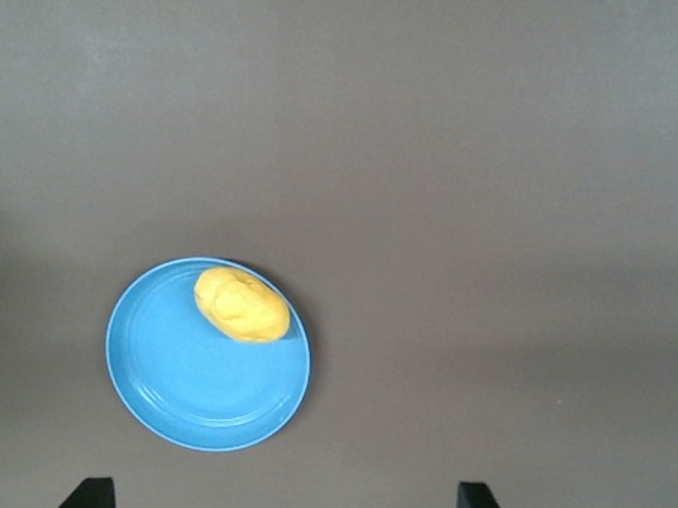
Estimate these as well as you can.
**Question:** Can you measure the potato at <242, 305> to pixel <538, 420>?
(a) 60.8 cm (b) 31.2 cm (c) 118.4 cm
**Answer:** (b) 31.2 cm

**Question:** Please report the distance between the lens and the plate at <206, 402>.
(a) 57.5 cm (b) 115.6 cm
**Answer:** (a) 57.5 cm

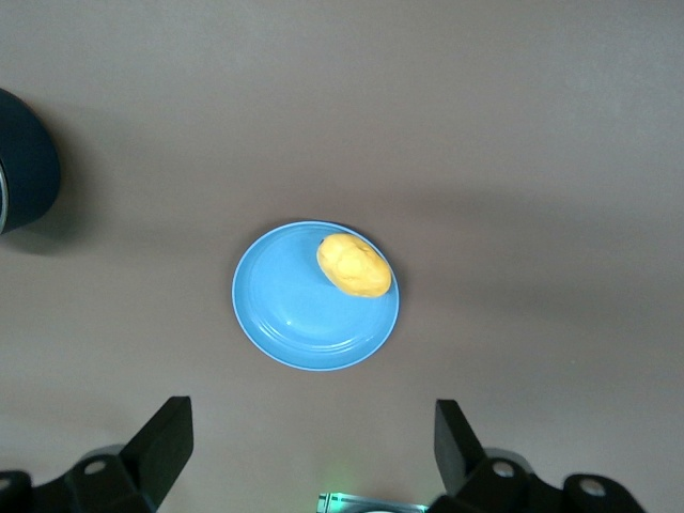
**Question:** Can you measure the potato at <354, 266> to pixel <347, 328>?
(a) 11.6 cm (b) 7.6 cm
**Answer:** (a) 11.6 cm

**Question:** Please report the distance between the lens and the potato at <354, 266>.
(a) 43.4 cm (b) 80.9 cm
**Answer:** (a) 43.4 cm

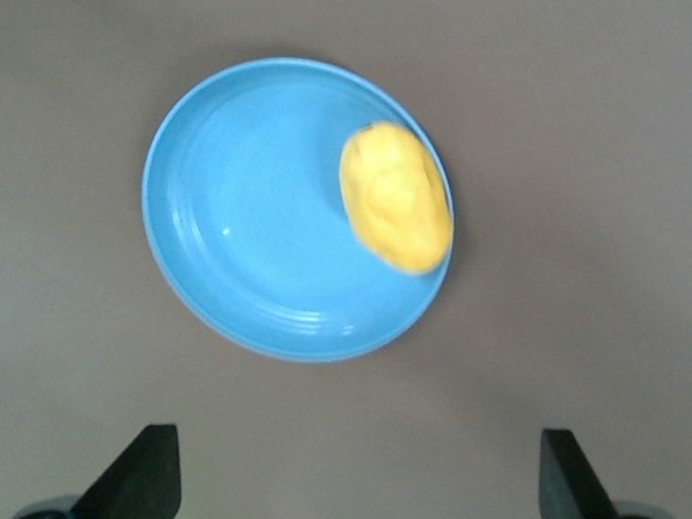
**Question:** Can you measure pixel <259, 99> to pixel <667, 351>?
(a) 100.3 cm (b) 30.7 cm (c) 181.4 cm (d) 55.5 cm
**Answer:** (b) 30.7 cm

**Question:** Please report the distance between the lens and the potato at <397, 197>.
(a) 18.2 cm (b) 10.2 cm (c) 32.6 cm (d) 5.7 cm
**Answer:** (c) 32.6 cm

